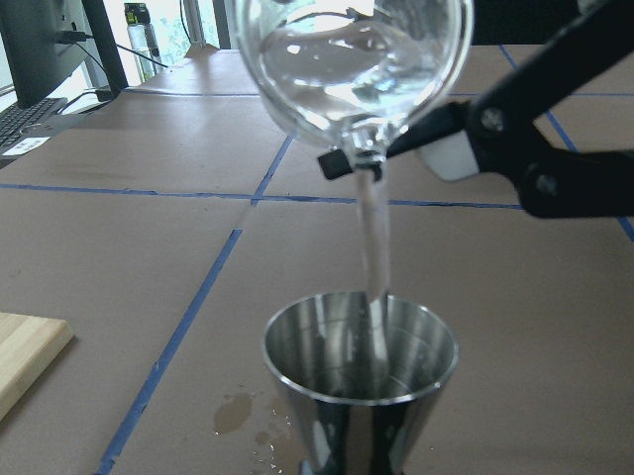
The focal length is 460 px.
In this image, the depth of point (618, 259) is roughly 16.7 inches.
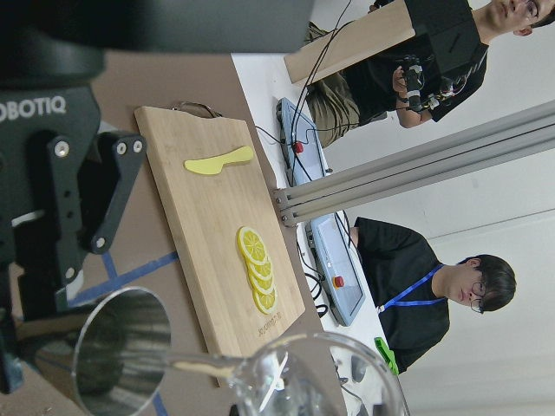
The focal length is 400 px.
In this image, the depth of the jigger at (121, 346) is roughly 6.8 inches.
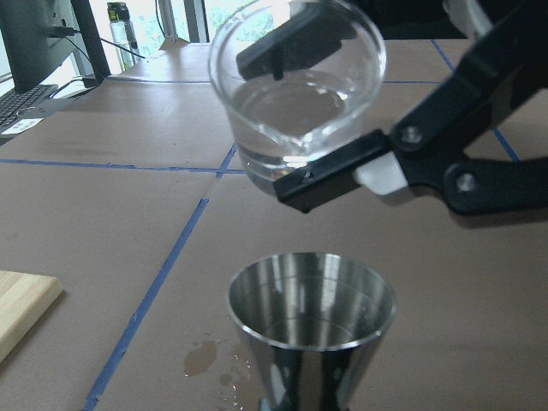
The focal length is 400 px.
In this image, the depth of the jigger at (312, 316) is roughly 7.6 inches.
